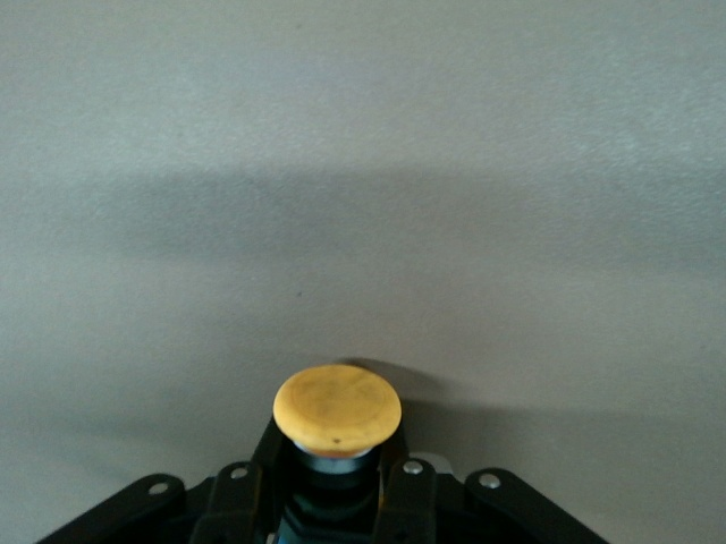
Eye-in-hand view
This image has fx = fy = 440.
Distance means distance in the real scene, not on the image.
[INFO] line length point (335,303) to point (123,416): 0.107 metres.
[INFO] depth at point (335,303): 0.151 metres.
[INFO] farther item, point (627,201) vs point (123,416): Point (123,416).
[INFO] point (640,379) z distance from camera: 0.133 metres.
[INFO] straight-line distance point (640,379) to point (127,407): 0.189 metres.
